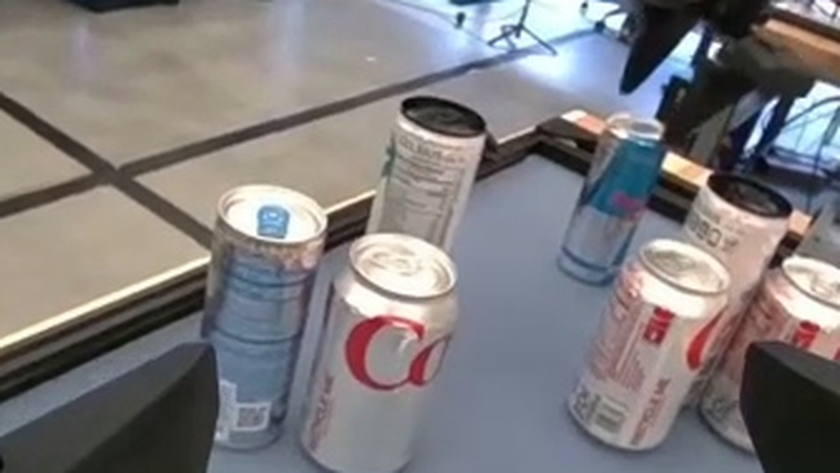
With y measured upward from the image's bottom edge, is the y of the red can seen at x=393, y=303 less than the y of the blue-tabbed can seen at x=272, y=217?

yes

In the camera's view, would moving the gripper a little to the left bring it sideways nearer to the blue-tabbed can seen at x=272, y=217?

yes

